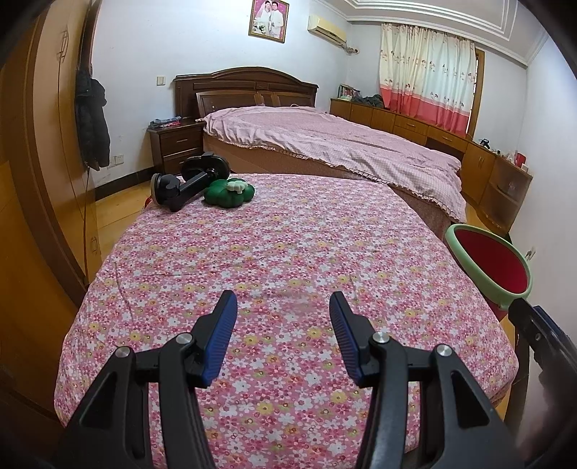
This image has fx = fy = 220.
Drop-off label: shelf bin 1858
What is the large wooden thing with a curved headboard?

It is a bed.

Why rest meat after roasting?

Resting lets the juices settle so the meat stays moist when cut.

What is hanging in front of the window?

A patterned curtain.

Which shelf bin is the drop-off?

The drop-off is shelf bin 1858.

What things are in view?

Bed, flowered cloth, curtain, nightstand, cabinets, air conditioner, framed picture, green and red round container.

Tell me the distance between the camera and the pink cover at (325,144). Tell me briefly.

1134 mm from the camera.

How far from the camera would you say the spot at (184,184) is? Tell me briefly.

About 368 mm.

